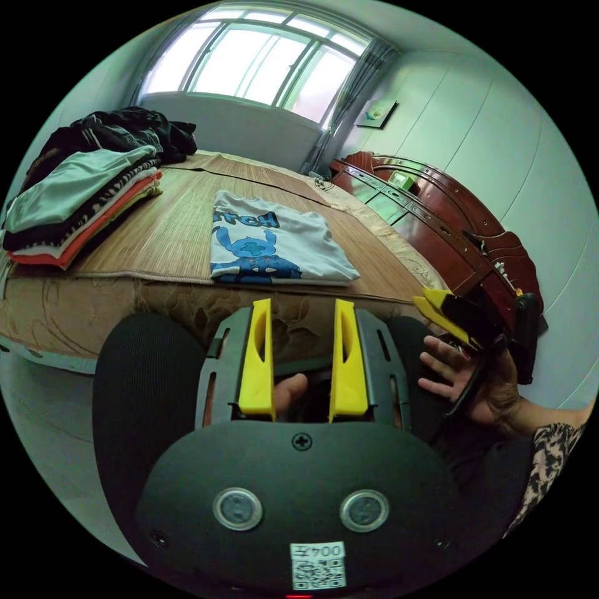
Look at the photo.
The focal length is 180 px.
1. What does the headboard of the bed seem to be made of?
It seems to be made of polished reddish-brown wood.
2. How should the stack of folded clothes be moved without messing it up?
Support it from underneath, keeping it level
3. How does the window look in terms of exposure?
Overexposed, nearly pure white
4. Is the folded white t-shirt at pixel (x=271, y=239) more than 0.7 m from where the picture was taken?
No.
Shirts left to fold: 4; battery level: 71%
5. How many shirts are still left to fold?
There are 4 shirts left to fold.
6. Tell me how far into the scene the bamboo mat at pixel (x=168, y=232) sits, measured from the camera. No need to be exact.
~0.30 m.
